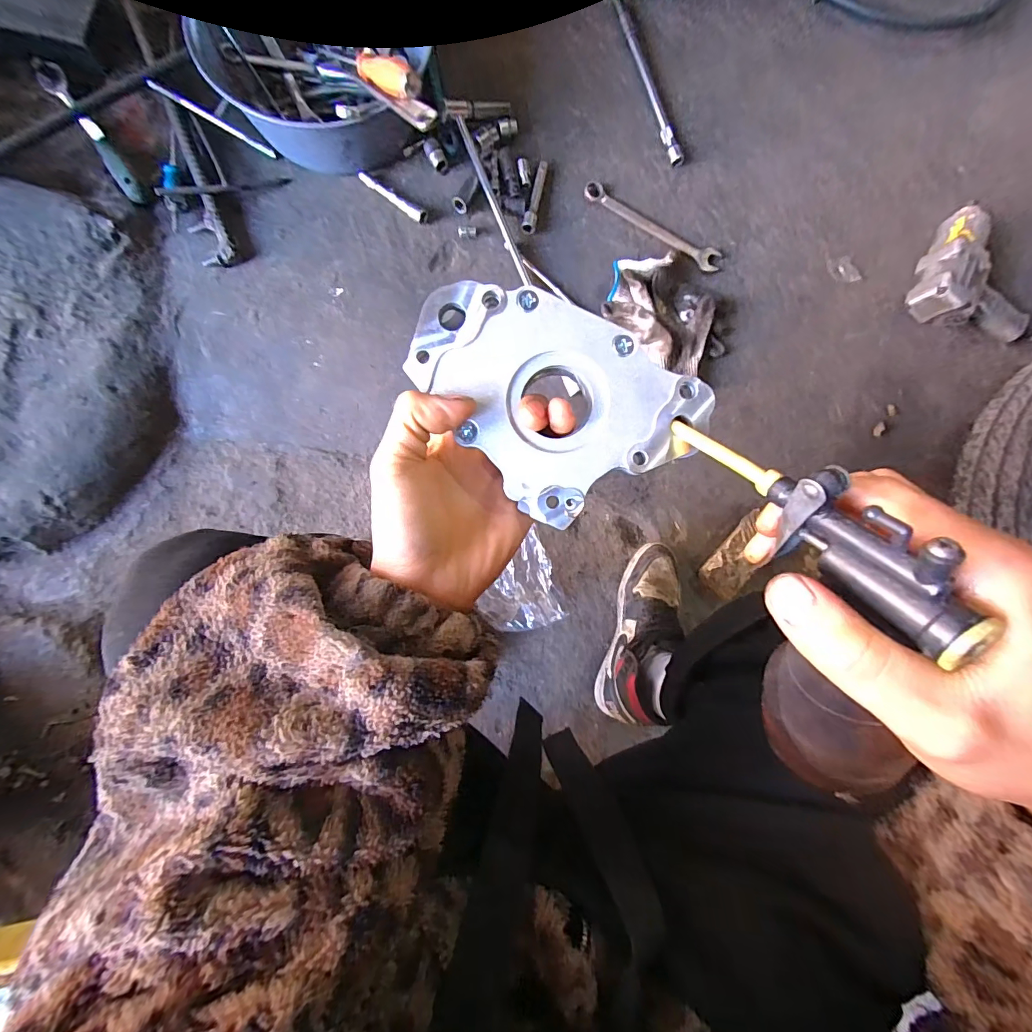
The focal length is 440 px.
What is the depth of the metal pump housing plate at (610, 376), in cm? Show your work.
Edge pixels: (433, 293), (684, 457)
True size parallel to the image plane: about 15.8 cm
Apparent size = sqrt((684 - 433)^2 + (457 - 293)^2) = 300 px
Depth = focal length * true size / apparent size = 440 * 15.8 / 300 = 23.2 cm
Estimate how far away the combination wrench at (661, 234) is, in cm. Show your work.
Edge pixels: (584, 189), (720, 266)
True size parallel to the image plane: about 25.8 cm
Apparent size = sqrt((720 - 584)^2 + (266 - 189)^2) = 156 px
Depth = focal length * true size / apparent size = 440 * 25.8 / 156 = 72.8 cm
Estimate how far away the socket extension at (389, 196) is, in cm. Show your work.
Edge pixels: (357, 176), (427, 220)
True size parallel to the image plane: about 13.1 cm
Apparent size = sqrt((427 - 357)^2 + (220 - 176)^2) = 83 px
Depth = focal length * true size / apparent size = 440 * 13.1 / 83 = 69.4 cm
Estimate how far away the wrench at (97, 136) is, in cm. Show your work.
Edge pixels: (36, 58), (147, 203)
True size parallel to the image plane: about 26.8 cm
Apparent size = sqrt((147 - 36)^2 + (203 - 58)^2) = 183 px
Depth = focal length * true size / apparent size = 440 * 26.8 / 183 = 64.4 cm
